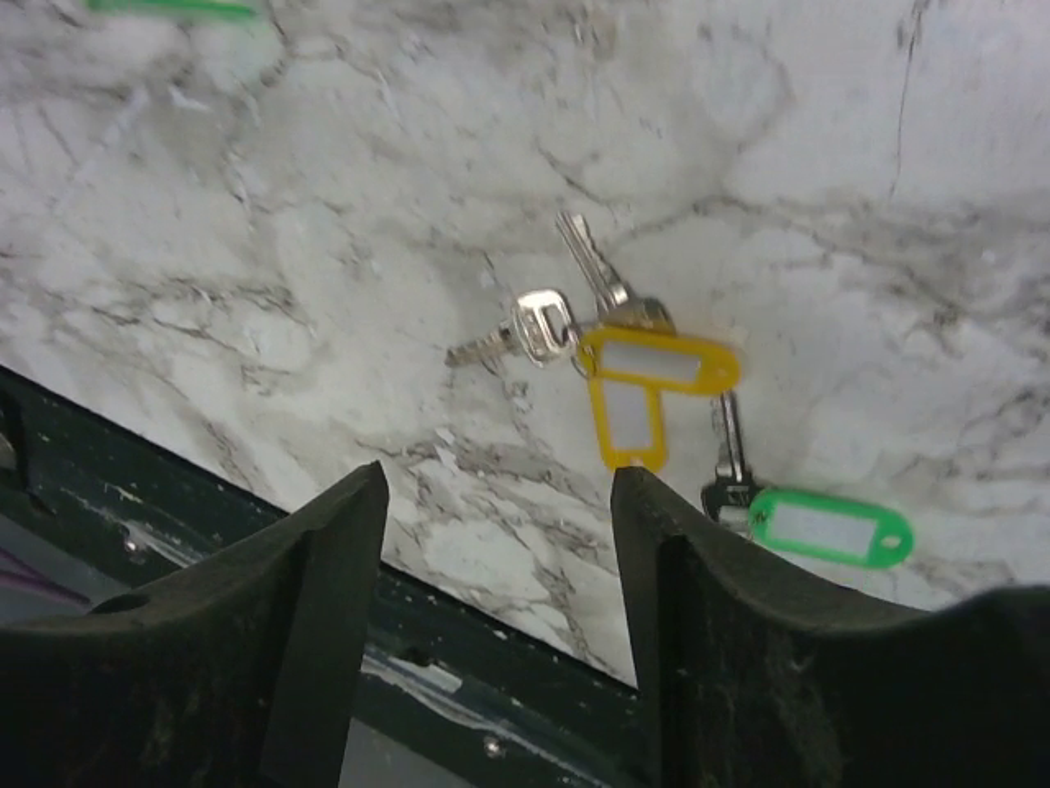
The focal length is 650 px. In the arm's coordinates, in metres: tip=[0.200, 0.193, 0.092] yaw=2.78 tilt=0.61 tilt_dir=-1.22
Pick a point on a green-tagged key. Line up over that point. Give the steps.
Green-tagged key: pixel (793, 521)
Going straight down, the gripper lands at: (589, 374)
Gap right in the image ≈ 0.068 m
Gap up in the image ≈ -0.044 m
Image right, in the arm's axes = (cos(yaw), sin(yaw)) = (cos(2.78), sin(2.78)) = (-0.935, 0.354)
Image up, in the arm's axes = (-sin(yaw), cos(yaw)) = (-0.354, -0.935)
Move = gap right * image right + gap up * image up = 0.068 * (-0.935, 0.354) + (-0.044) * (-0.354, -0.935) = (-0.048, 0.065) m
New position = tip + move = (0.200, 0.193) + (-0.048, 0.065) = (0.152, 0.258) m
Length of the move = sqrt((-0.048)^2 + 0.065^2) = 0.081 m
Lined up before moving (within 0.02 m)? 0.081 >= 0.02, so no
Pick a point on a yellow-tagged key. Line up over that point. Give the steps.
Yellow-tagged key: pixel (665, 361)
Going straight down, the gripper lands at: (589, 374)
Gap right in the image ≈ 0.023 m
Gap up in the image ≈ 0.005 m
Image right, in the arm's axes = (cos(yaw), sin(yaw)) = (cos(2.78), sin(2.78)) = (-0.935, 0.354)
Image up, in the arm's axes = (-sin(yaw), cos(yaw)) = (-0.354, -0.935)
Move = gap right * image right + gap up * image up = 0.023 * (-0.935, 0.354) + 0.005 * (-0.354, -0.935) = (-0.023, 0.003) m
New position = tip + move = (0.200, 0.193) + (-0.023, 0.003) = (0.177, 0.196) m
Length of the move = sqrt((-0.023)^2 + 0.003^2) = 0.023 m
Lined up before moving (within 0.02 m)? 0.023 >= 0.02, so no
